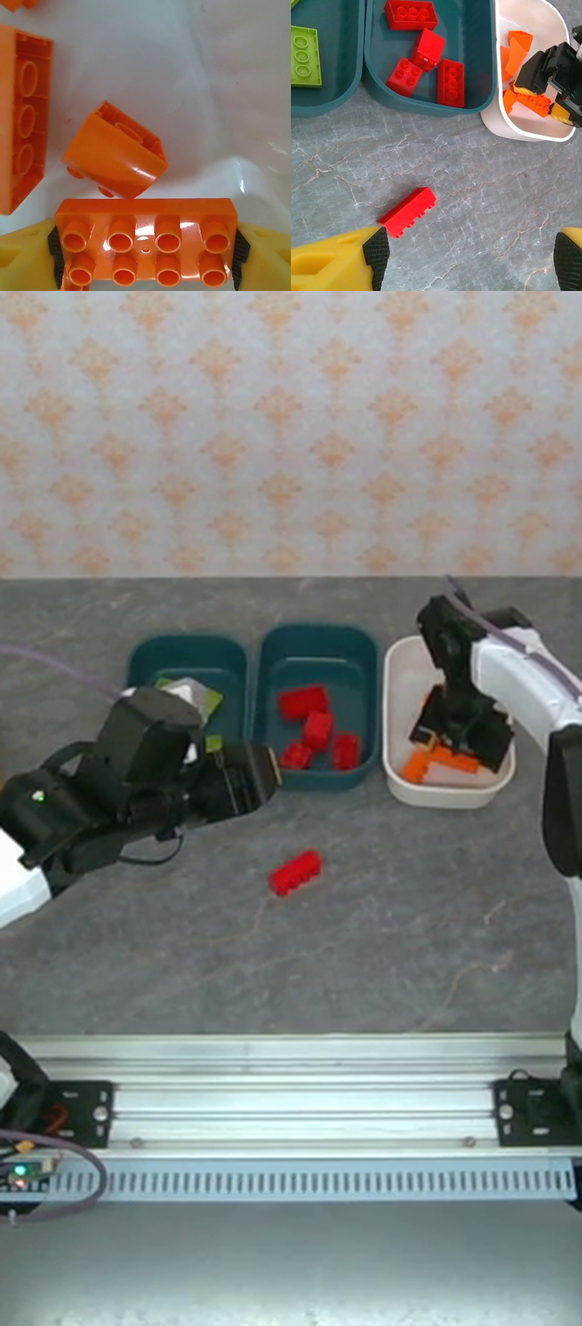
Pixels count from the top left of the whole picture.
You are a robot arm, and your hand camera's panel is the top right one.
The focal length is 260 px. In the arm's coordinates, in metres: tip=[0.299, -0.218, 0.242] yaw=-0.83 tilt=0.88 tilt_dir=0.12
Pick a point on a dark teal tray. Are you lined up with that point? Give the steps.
Dark teal tray: at (471, 24)
Going straight down, the gripper lands at: (351, 216)
Gap right in the image ≈ 0.141 m
Gap up in the image ≈ 0.277 m
Image right, in the arm's axes = (cos(yaw), sin(yaw)) = (cos(-0.83), sin(-0.83)) = (0.675, -0.738)
Image up, in the arm's axes = (-sin(yaw), cos(yaw)) = (0.738, 0.675)
Move = gap right × image right + gap up × image up = 0.141 × (0.675, -0.738) + 0.277 × (0.738, 0.675) = (0.300, 0.083) m
New position = tip + move = (0.299, -0.218) + (0.300, 0.083) = (0.599, -0.135) m
Distance to move = √(0.300² + 0.083²) = 0.311 m
Lined up (within 0.02 m)? 0.311 ≥ 0.02, so no
